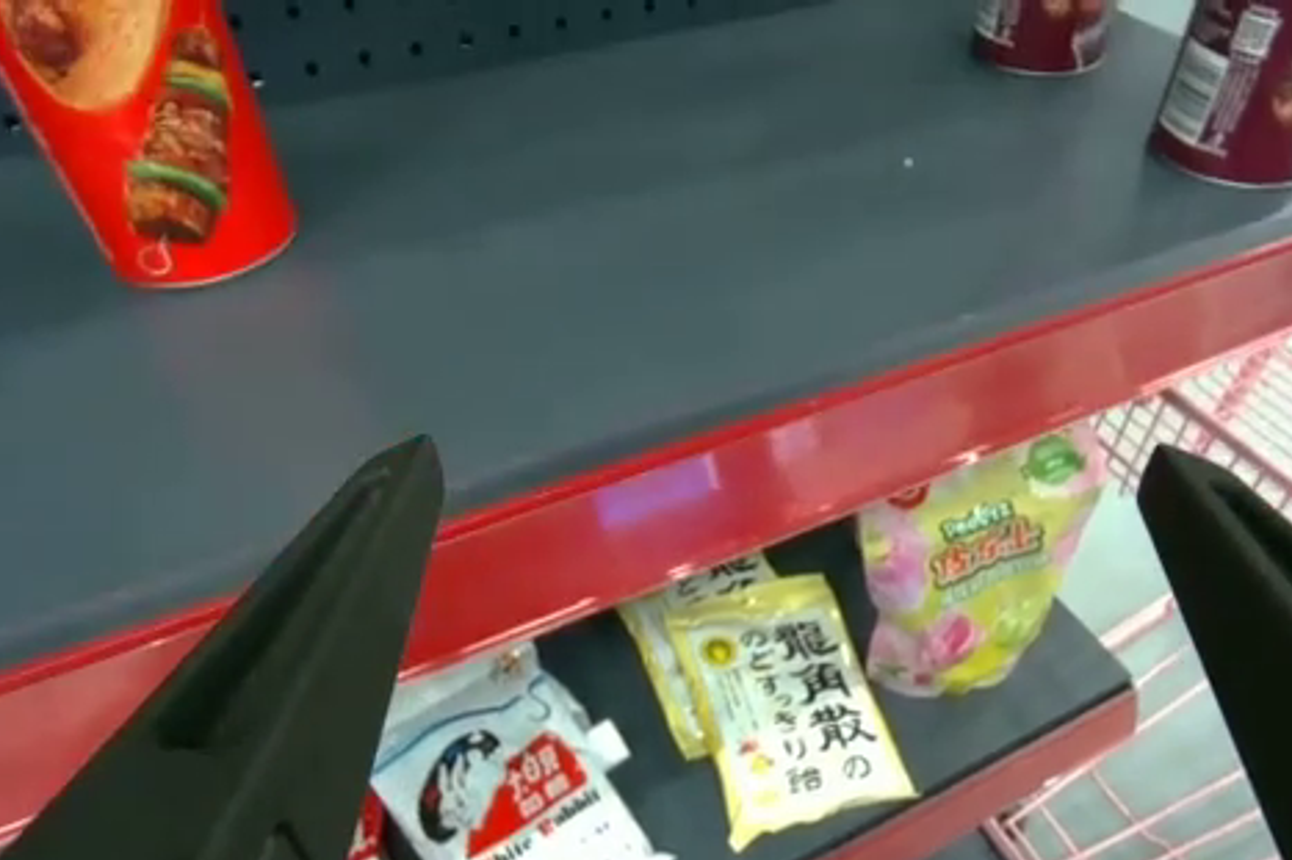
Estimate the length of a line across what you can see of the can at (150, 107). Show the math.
Physical size ≈ 6.8 cm
Edge pixels: (54, 165), (237, 57)
Size in pixels = sqrt((237 - 54)^2 + (165 - 57)^2) = 212 px
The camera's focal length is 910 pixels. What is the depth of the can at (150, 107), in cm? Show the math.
Distance from the camera = focal length * physical size / size in pixels = 910 * 6.8 / 212 = 29.2 cm
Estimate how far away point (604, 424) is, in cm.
26.0
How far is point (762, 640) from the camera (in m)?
0.68
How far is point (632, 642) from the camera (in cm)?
70.0
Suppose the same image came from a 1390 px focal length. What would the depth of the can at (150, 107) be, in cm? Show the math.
Distance from the camera = focal length * physical size / size in pixels = 1390 * 6.8 / 212 = 44.6 cm
